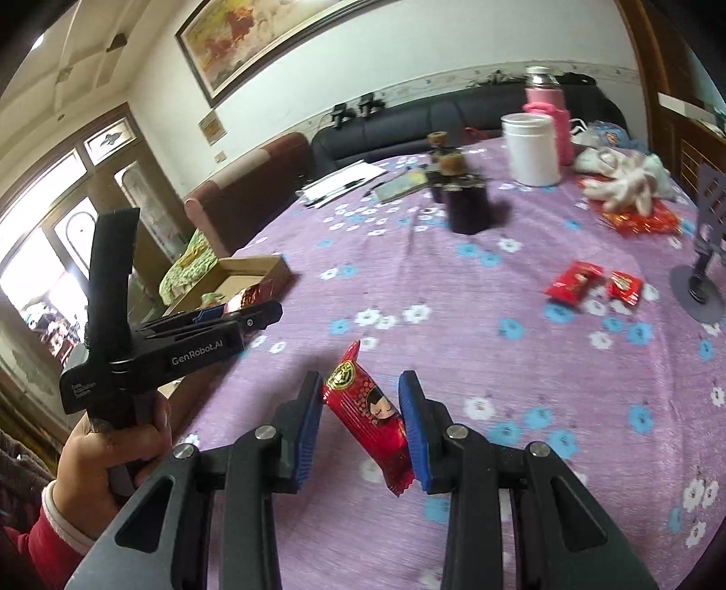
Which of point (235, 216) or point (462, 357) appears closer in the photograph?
point (462, 357)

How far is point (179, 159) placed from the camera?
236.1 centimetres

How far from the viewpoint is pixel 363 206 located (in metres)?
0.500

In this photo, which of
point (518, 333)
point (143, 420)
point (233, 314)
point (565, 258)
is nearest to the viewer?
point (143, 420)

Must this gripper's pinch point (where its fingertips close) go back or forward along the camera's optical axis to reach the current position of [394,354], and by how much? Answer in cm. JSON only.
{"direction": "forward", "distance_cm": 10.4}

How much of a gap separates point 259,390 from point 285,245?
0.306m

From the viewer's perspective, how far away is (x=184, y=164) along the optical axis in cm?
240.5

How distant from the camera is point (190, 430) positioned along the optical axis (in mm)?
247

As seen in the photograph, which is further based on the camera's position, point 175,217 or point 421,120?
point 175,217

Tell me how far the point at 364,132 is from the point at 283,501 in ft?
5.347

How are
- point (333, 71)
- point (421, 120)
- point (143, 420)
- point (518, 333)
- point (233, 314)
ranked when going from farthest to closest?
point (333, 71) > point (421, 120) > point (518, 333) > point (233, 314) > point (143, 420)

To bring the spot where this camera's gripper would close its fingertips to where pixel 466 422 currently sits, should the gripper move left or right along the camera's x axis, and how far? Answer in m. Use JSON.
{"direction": "right", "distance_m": 0.069}

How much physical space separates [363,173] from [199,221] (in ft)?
3.634

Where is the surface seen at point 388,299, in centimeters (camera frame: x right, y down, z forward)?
(2.8, -0.6, 28.4)

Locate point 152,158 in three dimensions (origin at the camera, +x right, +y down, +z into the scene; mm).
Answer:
(-2530, -1775, 2313)

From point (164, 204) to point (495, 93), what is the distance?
135.60 inches

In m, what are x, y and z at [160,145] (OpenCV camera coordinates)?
(-2.417, -1.917, 2.290)

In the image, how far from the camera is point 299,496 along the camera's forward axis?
165 millimetres

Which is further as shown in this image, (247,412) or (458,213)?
(458,213)

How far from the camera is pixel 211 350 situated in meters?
0.136

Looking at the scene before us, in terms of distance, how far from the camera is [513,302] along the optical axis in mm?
220

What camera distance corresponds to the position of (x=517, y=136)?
0.301m

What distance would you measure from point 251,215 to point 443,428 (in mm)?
1623

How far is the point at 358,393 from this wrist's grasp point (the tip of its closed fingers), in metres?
0.021

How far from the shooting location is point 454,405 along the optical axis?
179 millimetres

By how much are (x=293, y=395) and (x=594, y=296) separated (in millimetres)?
287

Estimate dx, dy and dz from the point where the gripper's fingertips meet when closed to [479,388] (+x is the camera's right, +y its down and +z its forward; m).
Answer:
(0.083, 0.023, 0.050)
